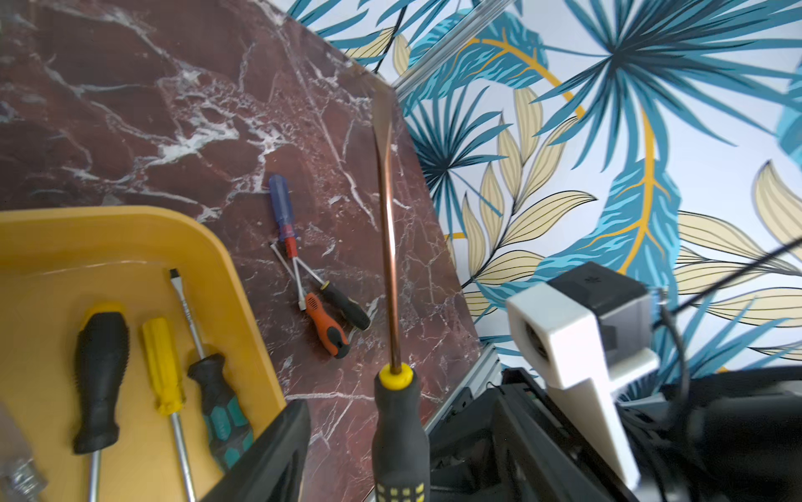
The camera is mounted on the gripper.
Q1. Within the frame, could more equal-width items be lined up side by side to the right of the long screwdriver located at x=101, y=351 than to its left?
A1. yes

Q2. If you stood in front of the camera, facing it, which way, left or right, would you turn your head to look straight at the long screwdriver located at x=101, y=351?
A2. right

